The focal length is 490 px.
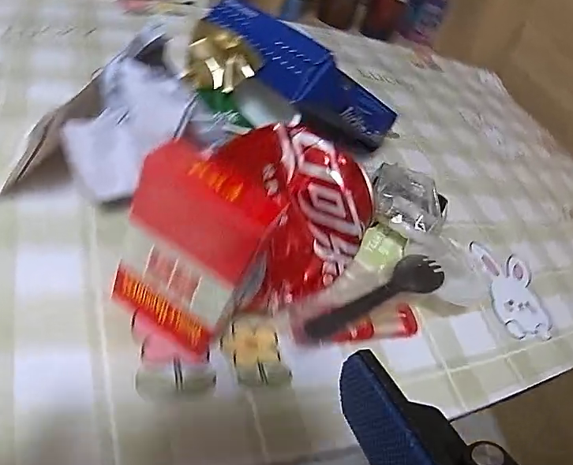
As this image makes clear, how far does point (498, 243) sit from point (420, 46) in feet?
2.079

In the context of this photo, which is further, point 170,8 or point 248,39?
point 170,8

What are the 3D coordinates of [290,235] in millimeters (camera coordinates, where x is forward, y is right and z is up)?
(269, 2, -2)

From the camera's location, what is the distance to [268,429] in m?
0.215

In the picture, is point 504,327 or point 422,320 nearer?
point 422,320

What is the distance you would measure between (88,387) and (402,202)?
0.218 meters

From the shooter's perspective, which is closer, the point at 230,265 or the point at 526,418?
the point at 230,265

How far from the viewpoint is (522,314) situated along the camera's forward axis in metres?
0.354

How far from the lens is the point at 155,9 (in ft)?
1.756

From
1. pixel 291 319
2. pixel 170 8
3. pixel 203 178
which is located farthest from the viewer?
pixel 170 8

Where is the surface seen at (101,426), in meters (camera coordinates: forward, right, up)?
(0.184, -0.074, -0.084)

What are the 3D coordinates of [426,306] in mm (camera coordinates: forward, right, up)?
(317, 96, -48)

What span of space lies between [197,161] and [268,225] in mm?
39

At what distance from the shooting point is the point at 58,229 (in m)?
0.248

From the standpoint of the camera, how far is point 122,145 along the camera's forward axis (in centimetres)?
24.2

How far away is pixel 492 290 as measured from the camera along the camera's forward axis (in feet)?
1.180

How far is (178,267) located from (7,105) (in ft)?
0.731

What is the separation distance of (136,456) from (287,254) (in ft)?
0.429

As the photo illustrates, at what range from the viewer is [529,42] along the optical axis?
836 mm

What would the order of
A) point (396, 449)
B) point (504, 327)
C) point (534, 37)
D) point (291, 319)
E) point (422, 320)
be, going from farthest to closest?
point (534, 37), point (504, 327), point (422, 320), point (291, 319), point (396, 449)

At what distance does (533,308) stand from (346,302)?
0.671 ft

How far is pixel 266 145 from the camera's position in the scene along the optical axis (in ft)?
0.850

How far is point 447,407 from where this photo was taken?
0.862 feet
